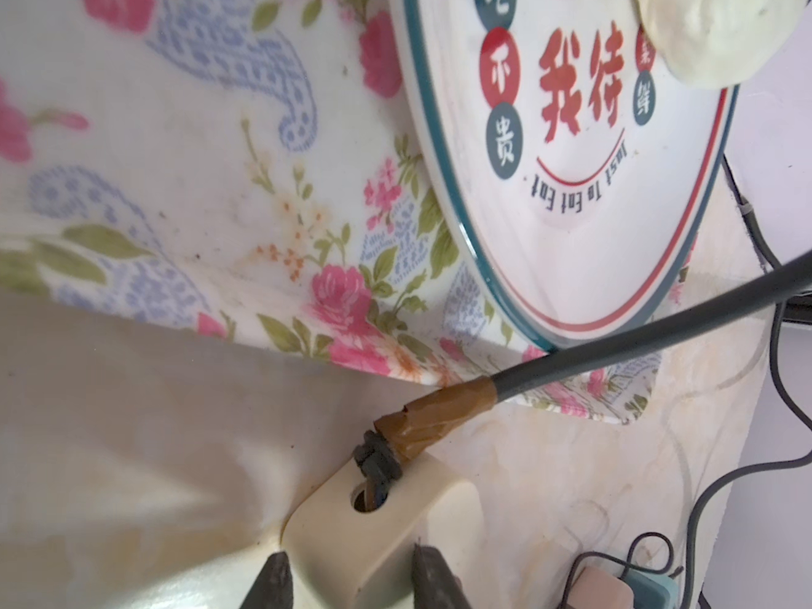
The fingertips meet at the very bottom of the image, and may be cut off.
Give the two-axis move, ignoring depth, that centers the gripper on the power strip at (423, 497). -> Right: 1.8 centimetres / up: 1.4 centimetres.
